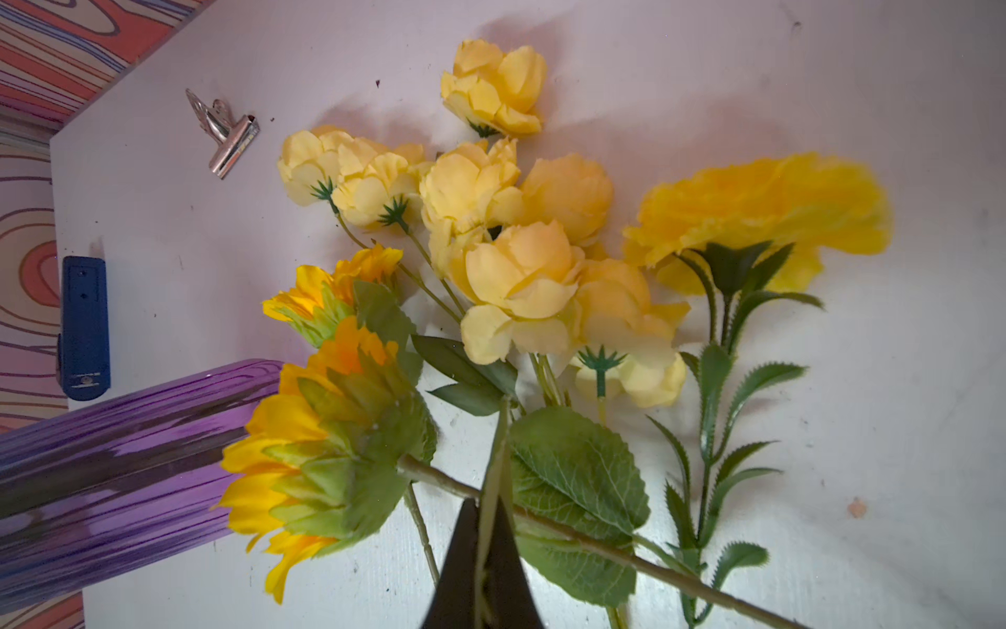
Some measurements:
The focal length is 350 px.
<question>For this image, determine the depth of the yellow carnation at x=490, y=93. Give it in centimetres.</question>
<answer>approx. 16.5 centimetres</answer>
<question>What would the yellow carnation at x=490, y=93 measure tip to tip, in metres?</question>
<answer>approx. 0.052 metres</answer>
